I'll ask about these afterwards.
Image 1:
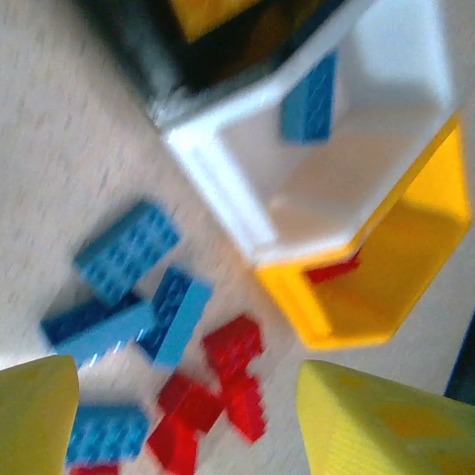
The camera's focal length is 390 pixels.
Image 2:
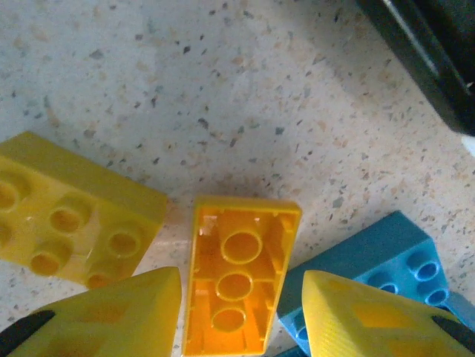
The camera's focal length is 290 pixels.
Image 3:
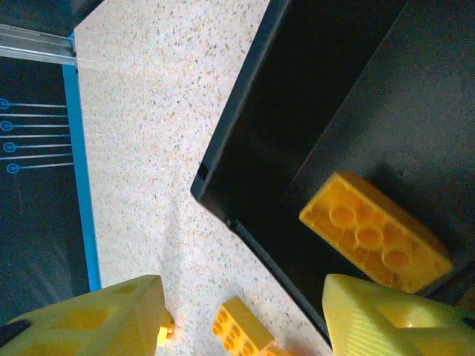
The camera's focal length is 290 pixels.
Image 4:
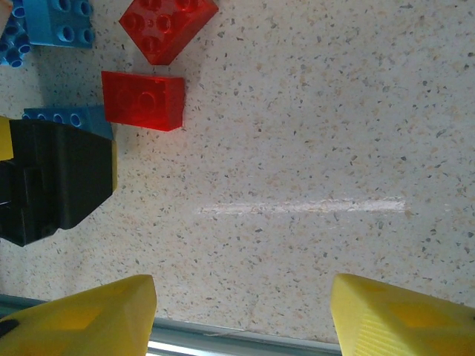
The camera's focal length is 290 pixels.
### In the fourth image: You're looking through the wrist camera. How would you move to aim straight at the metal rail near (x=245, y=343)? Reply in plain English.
The move is 0.4 centimetres to the right and 17.5 centimetres down.

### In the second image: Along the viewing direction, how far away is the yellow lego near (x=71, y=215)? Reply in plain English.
Depth: 8.0 centimetres.

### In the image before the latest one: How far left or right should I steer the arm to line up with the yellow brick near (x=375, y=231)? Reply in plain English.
Roughly 6.4 centimetres to the right for the yellow brick near (x=375, y=231).

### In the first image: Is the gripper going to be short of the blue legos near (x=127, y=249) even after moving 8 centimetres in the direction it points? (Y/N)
Y

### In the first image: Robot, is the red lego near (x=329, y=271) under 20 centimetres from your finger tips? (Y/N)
N

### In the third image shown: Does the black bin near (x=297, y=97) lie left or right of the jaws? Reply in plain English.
Should be right.

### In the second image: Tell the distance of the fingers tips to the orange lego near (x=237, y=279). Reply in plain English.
I estimate 0.4 centimetres.

